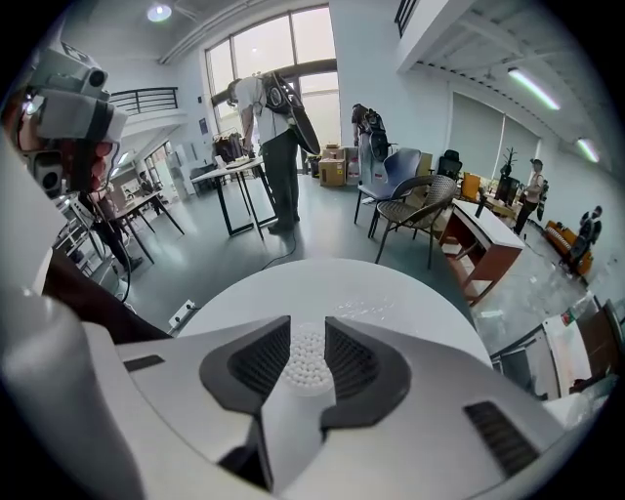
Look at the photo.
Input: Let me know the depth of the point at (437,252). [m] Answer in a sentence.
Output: The camera is separated from the point at (437,252) by 1.20 m.
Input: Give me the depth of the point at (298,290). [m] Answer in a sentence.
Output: Relative to the camera, the point at (298,290) sits at a depth of 0.25 m.
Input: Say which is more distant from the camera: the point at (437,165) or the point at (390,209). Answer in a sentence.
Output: As for the point at (437,165) and the point at (390,209), the farther away is the point at (437,165).
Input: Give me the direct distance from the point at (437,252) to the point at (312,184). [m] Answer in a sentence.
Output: The estimated distance from the point at (312,184) to the point at (437,252) is 2.68 m.
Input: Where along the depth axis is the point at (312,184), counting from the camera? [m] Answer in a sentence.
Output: Seen from the camera, the point at (312,184) lies at a depth of 3.12 m.
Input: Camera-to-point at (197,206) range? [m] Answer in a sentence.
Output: The z-distance from the camera to the point at (197,206) is 2.84 m.
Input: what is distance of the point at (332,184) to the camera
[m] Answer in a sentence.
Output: From the lens, the point at (332,184) is about 2.94 m away.
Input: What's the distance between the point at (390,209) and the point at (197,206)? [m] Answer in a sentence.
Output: The distance of the point at (390,209) from the point at (197,206) is about 3.70 m.
